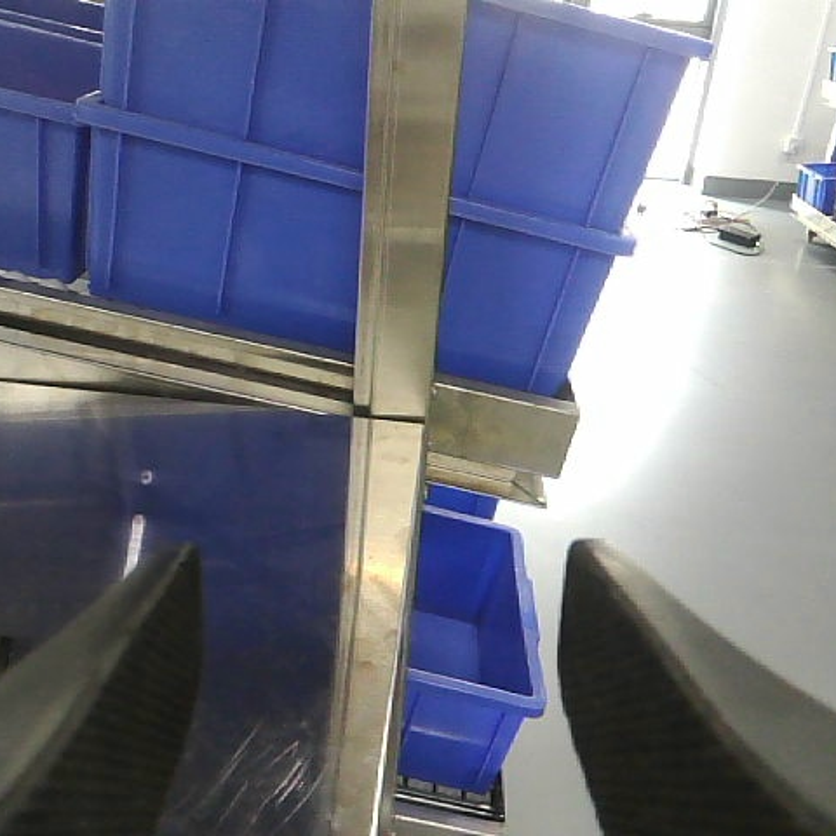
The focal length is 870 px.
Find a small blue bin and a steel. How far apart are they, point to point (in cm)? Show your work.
Small blue bin: at (493, 669), depth ≈ 125.8 cm
Steel: at (415, 33), depth ≈ 59.1 cm
Difference across the image ≈ 66.1 cm
Depth difference = 125.8 - 59.1 = 66.7 cm
Total distance = √(difference across the image² + depth difference²) = √(66.1² + 66.7²) = 93.9 cm
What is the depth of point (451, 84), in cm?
60.0
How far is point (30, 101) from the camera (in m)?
0.74
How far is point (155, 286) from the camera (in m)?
0.79
